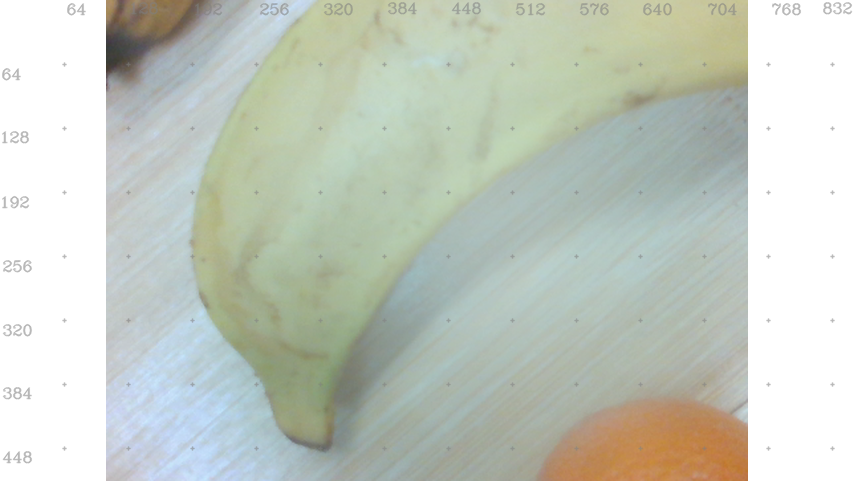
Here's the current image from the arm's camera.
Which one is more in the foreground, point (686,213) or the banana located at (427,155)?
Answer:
banana located at (427,155)
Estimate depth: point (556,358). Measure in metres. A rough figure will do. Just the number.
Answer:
0.16
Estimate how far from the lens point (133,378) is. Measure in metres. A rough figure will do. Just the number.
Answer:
0.16
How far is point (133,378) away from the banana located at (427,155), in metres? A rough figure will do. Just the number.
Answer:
0.08
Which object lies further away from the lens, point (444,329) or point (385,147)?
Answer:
point (444,329)
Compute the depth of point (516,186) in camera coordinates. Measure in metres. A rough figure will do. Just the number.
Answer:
0.16
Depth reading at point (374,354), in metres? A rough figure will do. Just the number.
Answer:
0.16
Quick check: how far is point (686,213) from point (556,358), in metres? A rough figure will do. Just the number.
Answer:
0.04
